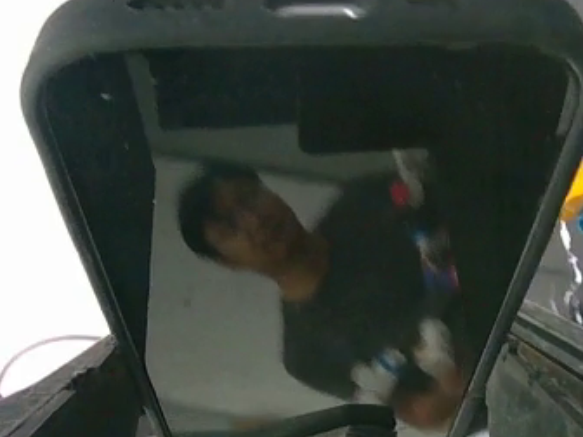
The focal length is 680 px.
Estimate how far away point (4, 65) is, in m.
0.699
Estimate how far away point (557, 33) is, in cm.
7.5
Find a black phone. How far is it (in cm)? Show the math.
Pixel: (313, 181)
Edge pixels: (74, 234), (551, 231)
Apparent size = sqrt((551 - 74)^2 + (234 - 231)^2) = 477 px
Physical size ≈ 7.0 cm
Depth = focal length * physical size / apparent size = 680 * 7.0 / 477 = 10.0 cm
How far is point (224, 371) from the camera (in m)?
0.134
